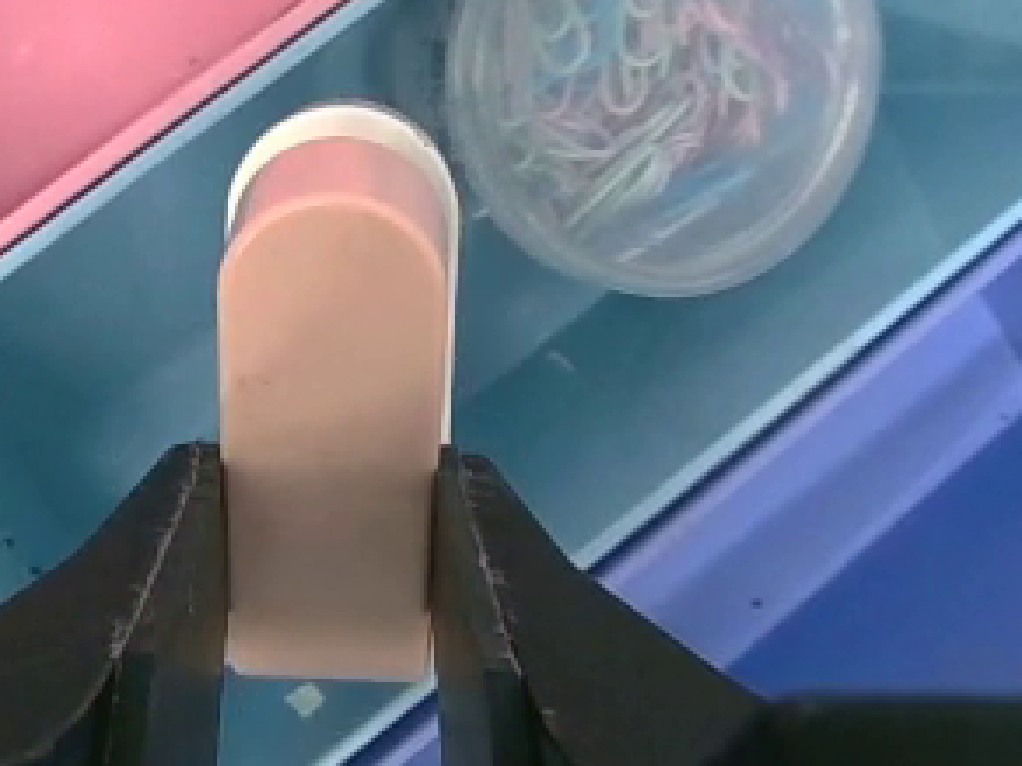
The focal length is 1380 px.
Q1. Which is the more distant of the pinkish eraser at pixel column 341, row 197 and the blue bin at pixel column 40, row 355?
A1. The blue bin.

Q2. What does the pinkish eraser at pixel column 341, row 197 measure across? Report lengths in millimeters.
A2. 22 mm.

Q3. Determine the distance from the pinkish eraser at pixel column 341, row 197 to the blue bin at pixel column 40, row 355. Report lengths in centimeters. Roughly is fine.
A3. 11 cm.

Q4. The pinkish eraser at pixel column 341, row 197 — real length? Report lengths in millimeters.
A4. 60 mm.

